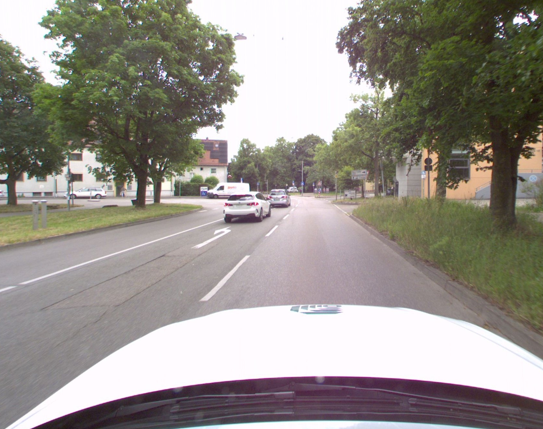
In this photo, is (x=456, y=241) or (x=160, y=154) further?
(x=160, y=154)

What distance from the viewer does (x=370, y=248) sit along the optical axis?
26.0ft

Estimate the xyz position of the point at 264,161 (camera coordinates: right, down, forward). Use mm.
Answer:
(-1314, -12105, 71750)

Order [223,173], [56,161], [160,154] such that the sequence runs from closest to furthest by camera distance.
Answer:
[160,154]
[56,161]
[223,173]

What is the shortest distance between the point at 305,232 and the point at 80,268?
675 centimetres

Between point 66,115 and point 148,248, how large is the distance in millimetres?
11139

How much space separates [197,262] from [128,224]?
382 inches

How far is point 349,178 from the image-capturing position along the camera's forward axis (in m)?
34.0

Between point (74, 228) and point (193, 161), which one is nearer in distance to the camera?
point (74, 228)

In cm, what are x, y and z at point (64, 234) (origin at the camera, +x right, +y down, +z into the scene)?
(-719, 62, 1225)

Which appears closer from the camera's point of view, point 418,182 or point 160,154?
point 160,154

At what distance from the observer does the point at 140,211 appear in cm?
2070

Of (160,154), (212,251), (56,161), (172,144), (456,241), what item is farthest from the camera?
(56,161)

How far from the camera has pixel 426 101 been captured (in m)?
5.21

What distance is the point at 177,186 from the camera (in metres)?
51.3

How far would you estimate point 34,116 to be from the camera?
2346 centimetres

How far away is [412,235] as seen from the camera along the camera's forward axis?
239 inches

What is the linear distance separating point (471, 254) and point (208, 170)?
63.7 metres

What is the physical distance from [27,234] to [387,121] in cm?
1538

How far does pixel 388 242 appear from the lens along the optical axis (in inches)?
321

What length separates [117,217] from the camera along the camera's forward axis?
55.9 ft

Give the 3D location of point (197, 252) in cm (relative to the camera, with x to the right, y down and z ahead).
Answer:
(-181, 93, 843)

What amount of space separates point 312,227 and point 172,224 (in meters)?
7.13
